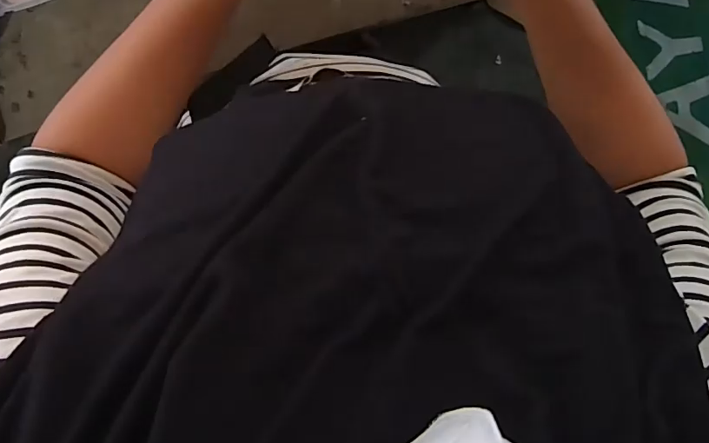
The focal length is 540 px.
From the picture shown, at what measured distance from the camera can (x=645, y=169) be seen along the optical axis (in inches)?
13.59

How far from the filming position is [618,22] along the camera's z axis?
44.50 inches

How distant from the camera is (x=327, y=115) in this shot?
0.778 ft

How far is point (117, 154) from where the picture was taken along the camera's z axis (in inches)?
13.26

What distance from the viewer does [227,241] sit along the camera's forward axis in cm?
20.0

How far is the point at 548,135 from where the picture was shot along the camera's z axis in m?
0.246

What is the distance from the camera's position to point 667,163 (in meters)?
0.346

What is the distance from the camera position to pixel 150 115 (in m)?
0.343
